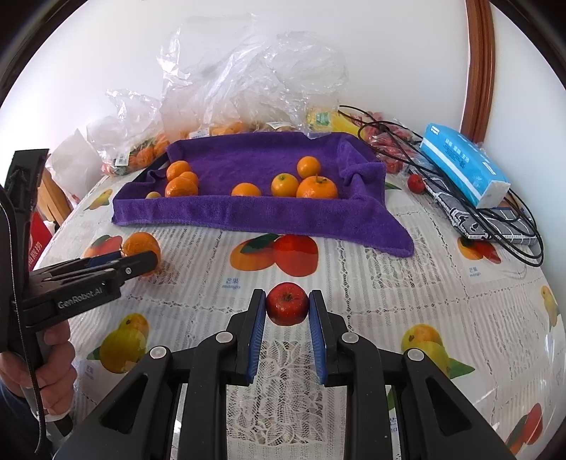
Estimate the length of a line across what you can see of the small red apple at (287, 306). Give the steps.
Physical span ≈ 2.3 cm
Edge pixels: (287, 282), (287, 326)
Span in pixels = 326 - 282 = 44 px
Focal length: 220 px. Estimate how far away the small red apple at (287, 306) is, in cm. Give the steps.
Distance = focal length · physical span / span in pixels = 220 · 2.3 / 44 = 11.5 cm
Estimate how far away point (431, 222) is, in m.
0.22
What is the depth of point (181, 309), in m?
0.16
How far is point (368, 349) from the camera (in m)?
0.07
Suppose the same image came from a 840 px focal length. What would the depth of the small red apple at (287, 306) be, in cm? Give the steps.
Distance = focal length · physical span / span in pixels = 840 · 2.3 / 44 = 43.9 cm
